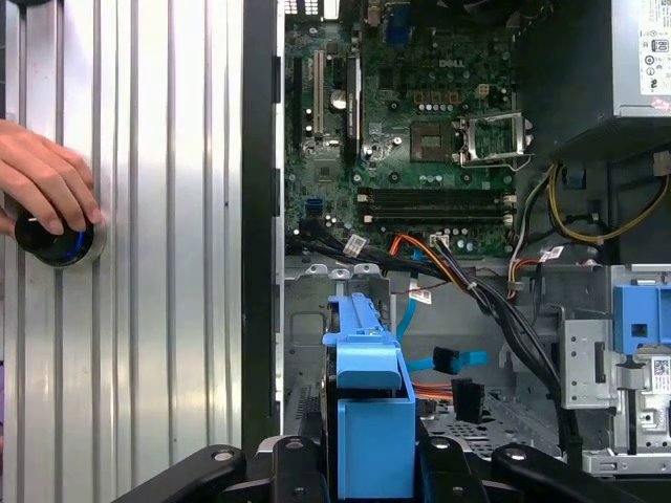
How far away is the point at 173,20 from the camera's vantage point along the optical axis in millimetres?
450

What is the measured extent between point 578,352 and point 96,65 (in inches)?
20.83

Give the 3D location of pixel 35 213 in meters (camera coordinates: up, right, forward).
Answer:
(0.038, -0.263, 0.364)

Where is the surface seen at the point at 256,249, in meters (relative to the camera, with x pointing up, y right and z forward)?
(0.004, -0.049, 0.268)

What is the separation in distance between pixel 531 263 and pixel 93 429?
1.564 feet

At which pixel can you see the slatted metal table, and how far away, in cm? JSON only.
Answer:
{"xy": [158, 262], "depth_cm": 44.0}

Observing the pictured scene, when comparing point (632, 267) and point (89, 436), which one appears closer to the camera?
point (632, 267)

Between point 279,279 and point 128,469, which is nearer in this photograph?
point 279,279

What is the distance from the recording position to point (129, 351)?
1.432 ft

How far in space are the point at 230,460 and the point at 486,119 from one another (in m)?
0.411

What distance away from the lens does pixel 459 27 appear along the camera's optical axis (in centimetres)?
38.9

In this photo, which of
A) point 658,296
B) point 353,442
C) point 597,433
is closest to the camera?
point 353,442

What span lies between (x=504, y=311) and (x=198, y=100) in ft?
1.225

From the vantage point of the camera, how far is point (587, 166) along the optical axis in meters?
0.435

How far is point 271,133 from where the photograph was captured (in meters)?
0.270

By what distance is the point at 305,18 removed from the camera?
423 millimetres

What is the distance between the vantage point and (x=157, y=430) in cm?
43.3

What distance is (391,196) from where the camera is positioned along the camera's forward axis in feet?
1.381

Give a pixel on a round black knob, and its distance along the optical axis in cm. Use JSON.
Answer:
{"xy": [57, 240], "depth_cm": 38.6}
